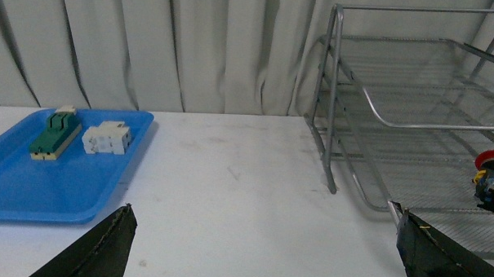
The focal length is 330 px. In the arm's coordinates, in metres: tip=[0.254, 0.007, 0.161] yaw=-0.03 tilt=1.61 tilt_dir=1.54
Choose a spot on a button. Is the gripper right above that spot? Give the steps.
Button: at (484, 160)
Spot straight below the gripper: below the image
Offset right in the image ≈ 0.305 m
Offset up in the image ≈ 0.260 m
Image right, in the arm's axes = (cos(yaw), sin(yaw)) = (cos(-0.03), sin(-0.03)) = (1.000, -0.030)
Image up, in the arm's axes = (-sin(yaw), cos(yaw)) = (0.030, 1.000)
Move = offset right × image right + offset up × image up = 0.305 × (1.000, -0.030) + 0.260 × (0.030, 1.000) = (0.313, 0.251) m
New position = tip + move = (0.254, 0.007) + (0.313, 0.251) = (0.567, 0.258) m
Distance to move = √(0.313² + 0.251²) = 0.401 m
Lined up (within 0.02 m)? 0.401 ≥ 0.02, so no
